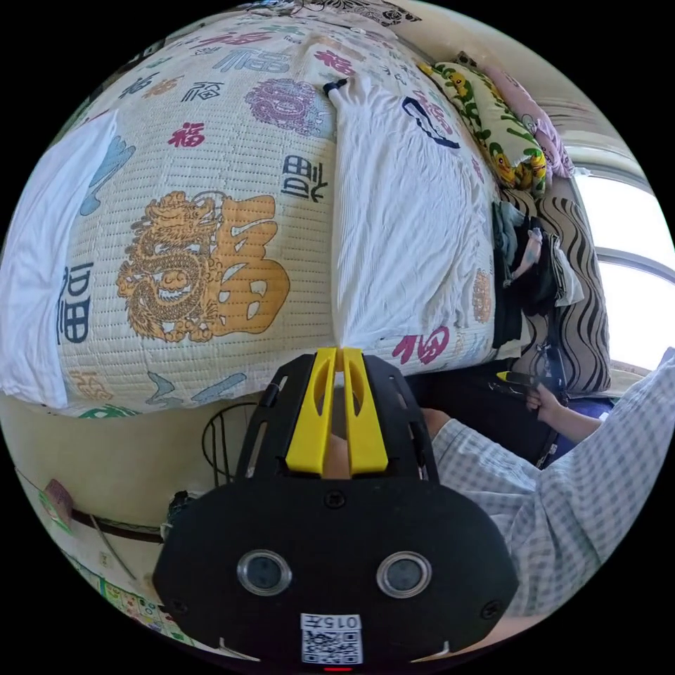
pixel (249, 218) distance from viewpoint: 159 millimeters
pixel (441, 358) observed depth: 369 millimeters
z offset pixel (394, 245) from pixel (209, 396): 70 millimeters
